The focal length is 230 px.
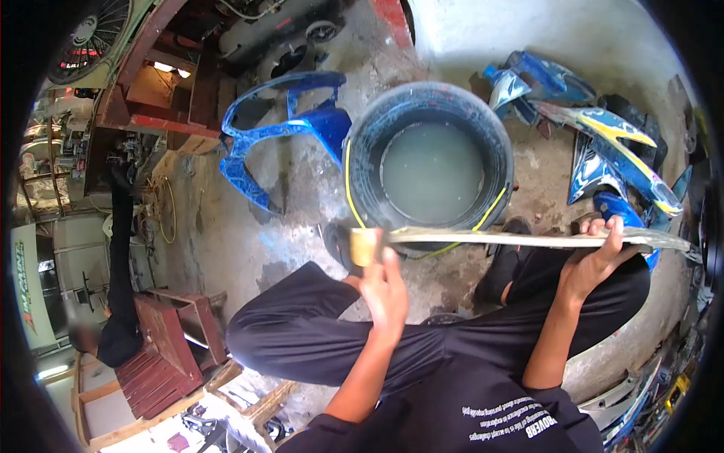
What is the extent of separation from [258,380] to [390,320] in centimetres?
128.2

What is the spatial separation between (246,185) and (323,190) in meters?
0.265

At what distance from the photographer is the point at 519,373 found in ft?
0.956

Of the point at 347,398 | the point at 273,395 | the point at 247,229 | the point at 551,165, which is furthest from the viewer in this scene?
the point at 247,229

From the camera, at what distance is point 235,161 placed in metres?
0.579

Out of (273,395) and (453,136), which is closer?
(453,136)

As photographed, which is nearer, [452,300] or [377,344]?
[377,344]

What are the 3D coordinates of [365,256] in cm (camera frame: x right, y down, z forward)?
(-0.2, 3.7, 38.7)

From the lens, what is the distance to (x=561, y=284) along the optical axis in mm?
220

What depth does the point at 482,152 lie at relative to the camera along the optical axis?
46.7 cm

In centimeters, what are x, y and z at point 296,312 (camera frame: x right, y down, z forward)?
(-13.7, 15.3, 42.4)

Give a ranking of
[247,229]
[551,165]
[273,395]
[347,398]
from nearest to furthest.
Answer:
[347,398] < [551,165] < [273,395] < [247,229]

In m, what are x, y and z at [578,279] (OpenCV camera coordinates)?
(0.252, 0.054, 0.185)

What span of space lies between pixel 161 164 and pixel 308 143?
152.3cm

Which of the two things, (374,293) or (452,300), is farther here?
(452,300)

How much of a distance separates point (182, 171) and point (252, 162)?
74.5 cm

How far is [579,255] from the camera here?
8.06 inches

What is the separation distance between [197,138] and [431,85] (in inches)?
33.63

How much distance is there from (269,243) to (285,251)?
0.304ft

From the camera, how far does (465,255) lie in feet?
2.097

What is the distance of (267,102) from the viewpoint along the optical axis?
0.810 metres

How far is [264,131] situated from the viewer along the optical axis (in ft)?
1.597

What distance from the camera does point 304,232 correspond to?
0.833 metres
